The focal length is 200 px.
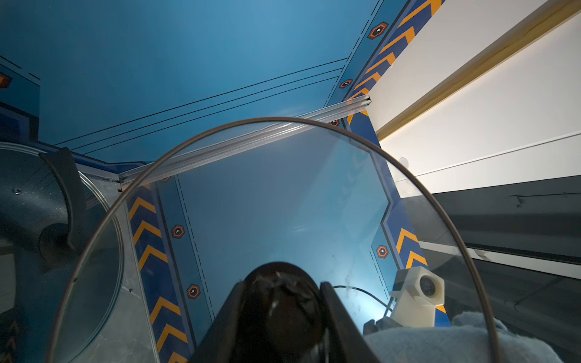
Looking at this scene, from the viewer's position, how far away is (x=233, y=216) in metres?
0.74

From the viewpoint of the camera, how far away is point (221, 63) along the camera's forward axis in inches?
15.73

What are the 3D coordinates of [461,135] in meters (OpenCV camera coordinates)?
(1.362, -0.307, 1.556)

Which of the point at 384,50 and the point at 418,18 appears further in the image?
the point at 384,50

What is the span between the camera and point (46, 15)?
235mm

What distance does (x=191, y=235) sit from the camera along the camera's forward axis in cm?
71.4

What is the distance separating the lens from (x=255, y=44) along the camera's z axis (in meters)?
0.39

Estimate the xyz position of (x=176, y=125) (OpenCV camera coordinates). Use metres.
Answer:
(-0.291, -0.134, 0.548)

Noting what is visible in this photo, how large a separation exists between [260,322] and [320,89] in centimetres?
66.5

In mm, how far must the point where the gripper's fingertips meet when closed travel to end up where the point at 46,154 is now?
353

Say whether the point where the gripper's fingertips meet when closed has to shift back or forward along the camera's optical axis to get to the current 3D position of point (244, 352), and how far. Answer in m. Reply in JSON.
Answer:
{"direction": "back", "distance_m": 0.019}

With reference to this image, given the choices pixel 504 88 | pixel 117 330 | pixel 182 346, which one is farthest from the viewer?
pixel 504 88

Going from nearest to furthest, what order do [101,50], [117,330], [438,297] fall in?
[438,297], [101,50], [117,330]

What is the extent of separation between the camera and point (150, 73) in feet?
1.19

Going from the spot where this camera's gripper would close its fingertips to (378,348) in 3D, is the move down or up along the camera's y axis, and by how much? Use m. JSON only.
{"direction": "down", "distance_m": 0.095}

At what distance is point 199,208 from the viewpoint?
2.395ft

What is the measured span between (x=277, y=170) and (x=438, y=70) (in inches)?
62.47

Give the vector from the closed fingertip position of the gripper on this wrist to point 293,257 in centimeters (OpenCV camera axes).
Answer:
(3.5, 21.6, 63.4)

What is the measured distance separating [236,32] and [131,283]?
0.66 metres

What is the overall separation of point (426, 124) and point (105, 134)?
2156 mm

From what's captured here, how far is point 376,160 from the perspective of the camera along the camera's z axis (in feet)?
2.69

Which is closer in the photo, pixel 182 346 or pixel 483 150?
pixel 182 346

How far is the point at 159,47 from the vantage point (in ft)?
1.06

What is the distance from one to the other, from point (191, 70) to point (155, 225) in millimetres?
544

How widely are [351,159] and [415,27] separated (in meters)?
0.42

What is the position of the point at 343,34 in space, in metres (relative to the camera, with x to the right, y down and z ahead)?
(0.133, -0.300, 0.450)

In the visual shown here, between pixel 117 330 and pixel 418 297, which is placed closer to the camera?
pixel 418 297
